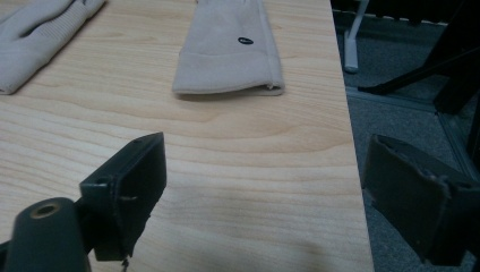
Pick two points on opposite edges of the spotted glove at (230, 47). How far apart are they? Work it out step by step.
Physical size: about 8.5 cm
Endpoints: (182, 47), (275, 47)
Size in the image = 275 - 182 = 93 px
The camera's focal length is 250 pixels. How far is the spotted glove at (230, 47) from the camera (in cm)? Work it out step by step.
Distance from the camera = focal length * physical size / size in the image = 250 * 8.5 / 93 = 22.8 cm
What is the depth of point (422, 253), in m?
0.066
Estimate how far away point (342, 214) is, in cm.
12.8
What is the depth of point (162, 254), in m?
0.111
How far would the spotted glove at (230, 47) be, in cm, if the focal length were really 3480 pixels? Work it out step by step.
Distance from the camera = focal length * physical size / size in the image = 3480 * 8.5 / 93 = 318.1 cm
